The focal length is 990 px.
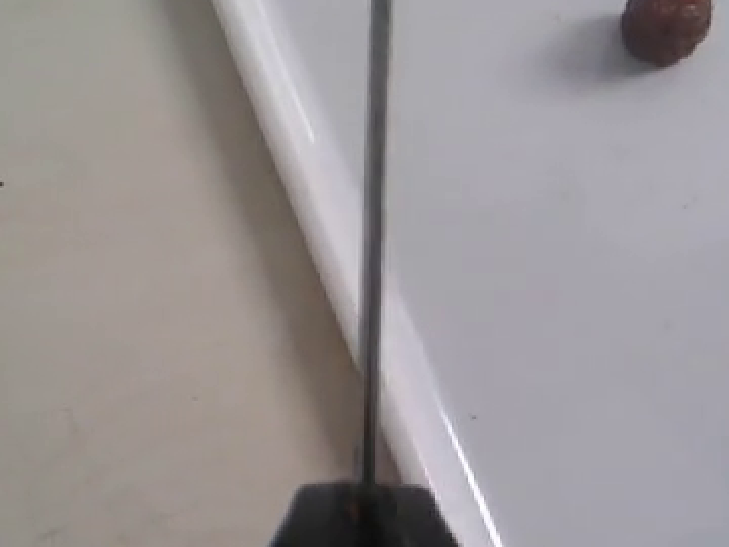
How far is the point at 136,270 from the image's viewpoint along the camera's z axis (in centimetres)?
26.6

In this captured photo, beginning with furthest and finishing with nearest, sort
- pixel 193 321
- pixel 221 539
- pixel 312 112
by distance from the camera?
pixel 312 112 > pixel 193 321 > pixel 221 539

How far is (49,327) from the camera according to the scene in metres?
0.259

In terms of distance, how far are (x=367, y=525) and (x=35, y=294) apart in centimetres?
18.2

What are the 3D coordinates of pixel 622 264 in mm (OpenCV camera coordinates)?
(70, -2, 269)

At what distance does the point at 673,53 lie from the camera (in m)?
0.286

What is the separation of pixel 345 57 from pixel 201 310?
0.285ft

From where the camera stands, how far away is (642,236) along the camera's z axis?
0.273m

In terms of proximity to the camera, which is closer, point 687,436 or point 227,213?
point 687,436

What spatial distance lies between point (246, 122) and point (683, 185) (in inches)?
4.87

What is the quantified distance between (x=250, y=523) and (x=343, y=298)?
2.38 inches

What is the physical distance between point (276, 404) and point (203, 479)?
26 millimetres

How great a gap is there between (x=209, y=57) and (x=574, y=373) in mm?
137

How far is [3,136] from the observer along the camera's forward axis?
28.0cm

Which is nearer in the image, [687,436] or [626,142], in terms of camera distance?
[687,436]

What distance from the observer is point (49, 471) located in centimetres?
24.5

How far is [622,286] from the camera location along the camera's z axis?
0.875 ft

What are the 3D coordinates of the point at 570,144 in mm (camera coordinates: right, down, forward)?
(58, -36, 283)

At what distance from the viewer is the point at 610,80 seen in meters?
0.291

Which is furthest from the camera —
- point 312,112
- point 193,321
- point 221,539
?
point 312,112

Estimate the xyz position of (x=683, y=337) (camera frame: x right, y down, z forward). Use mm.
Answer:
(83, 17, 262)

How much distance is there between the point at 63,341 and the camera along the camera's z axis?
0.845 ft

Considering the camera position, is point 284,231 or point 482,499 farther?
point 284,231
